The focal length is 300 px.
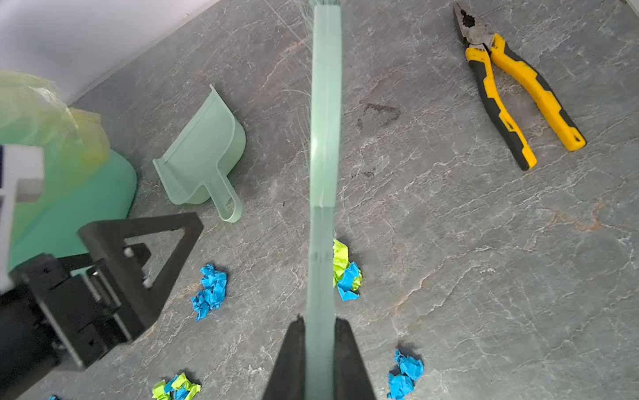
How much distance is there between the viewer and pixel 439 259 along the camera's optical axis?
29.2 cm

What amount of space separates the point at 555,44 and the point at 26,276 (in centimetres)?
43.3

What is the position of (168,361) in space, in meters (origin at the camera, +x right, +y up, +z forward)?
(-0.195, -0.193, 0.406)

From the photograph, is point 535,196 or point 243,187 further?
point 243,187

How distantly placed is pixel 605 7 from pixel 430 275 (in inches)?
11.09

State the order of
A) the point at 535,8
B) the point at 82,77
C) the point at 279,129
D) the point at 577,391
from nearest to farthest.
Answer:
the point at 577,391
the point at 535,8
the point at 279,129
the point at 82,77

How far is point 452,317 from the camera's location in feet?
0.93

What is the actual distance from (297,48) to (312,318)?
0.38m

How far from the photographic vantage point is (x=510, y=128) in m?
0.27

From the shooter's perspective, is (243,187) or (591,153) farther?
(243,187)

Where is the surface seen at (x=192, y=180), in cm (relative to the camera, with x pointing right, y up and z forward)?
(-18.4, 2.8, 43.1)

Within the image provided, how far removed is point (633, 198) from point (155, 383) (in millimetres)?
542

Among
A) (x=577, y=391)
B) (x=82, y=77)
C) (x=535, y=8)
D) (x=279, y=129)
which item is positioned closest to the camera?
(x=577, y=391)

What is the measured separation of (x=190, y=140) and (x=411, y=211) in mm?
334

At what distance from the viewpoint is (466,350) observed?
276 millimetres

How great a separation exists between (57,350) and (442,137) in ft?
1.10

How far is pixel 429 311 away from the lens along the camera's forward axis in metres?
0.29

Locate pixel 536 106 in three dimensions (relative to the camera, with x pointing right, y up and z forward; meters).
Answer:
(0.202, 0.082, 0.273)

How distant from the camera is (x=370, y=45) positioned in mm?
347

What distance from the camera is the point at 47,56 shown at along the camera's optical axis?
0.52 meters

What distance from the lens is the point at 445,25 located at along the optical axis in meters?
0.32

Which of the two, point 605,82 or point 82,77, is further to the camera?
point 82,77

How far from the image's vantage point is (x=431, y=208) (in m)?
0.30
